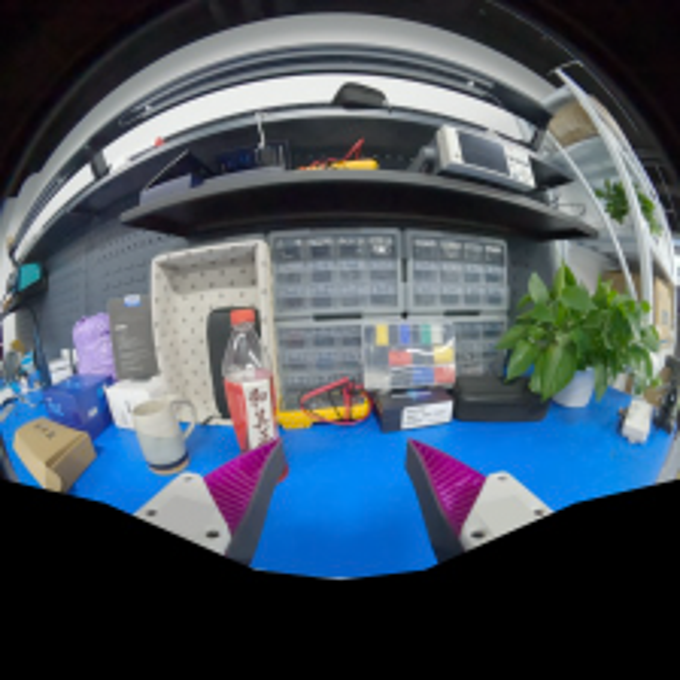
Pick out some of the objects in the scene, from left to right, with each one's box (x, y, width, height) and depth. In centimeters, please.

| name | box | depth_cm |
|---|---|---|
| white ceramic mug | [134, 395, 63, 79] | 29.3 |
| fabric storage basket | [152, 240, 124, 185] | 49.8 |
| black case | [206, 307, 55, 112] | 44.8 |
| plastic bottle | [222, 310, 57, 142] | 29.0 |
| clear plastic organizer box | [270, 228, 134, 91] | 53.0 |
| clear plastic organizer box | [276, 322, 85, 88] | 56.1 |
| clear plastic organizer box | [361, 316, 146, 76] | 51.2 |
| clear plastic organizer box | [404, 231, 106, 82] | 54.0 |
| black case | [452, 376, 97, 46] | 43.7 |

